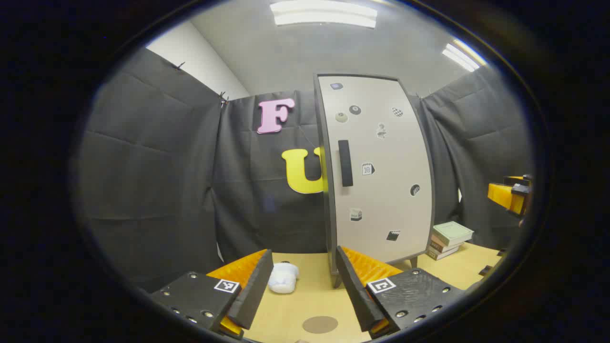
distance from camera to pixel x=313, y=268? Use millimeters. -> 672 mm
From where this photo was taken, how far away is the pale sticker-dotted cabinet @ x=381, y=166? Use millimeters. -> 452 mm
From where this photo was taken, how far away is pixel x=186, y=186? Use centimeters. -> 73.1 cm
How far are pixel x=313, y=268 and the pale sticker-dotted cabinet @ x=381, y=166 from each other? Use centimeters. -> 67.5 cm
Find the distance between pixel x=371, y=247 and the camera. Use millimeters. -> 423 mm
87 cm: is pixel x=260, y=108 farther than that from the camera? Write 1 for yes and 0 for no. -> 1
